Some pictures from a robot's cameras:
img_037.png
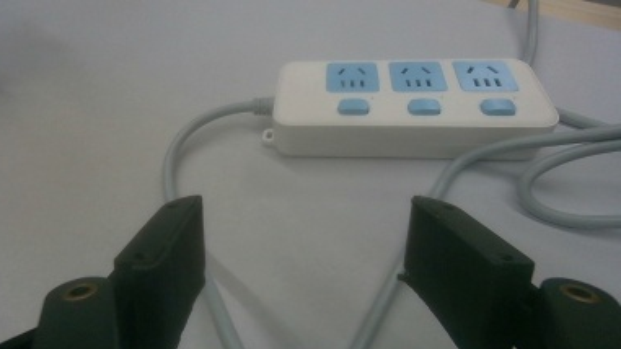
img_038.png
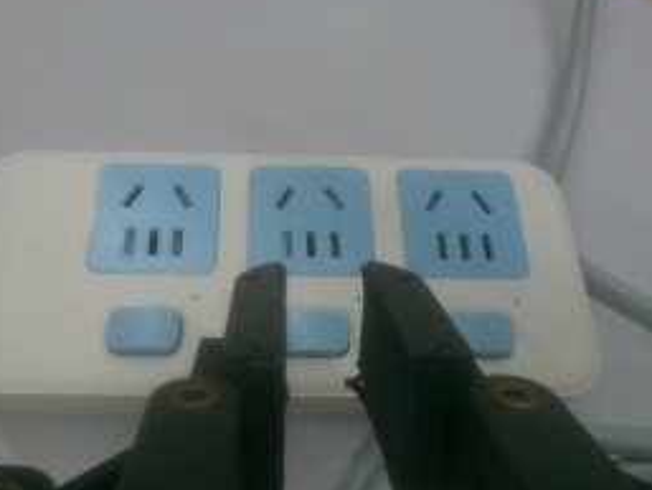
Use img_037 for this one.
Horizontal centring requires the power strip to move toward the left.
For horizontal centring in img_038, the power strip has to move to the right.
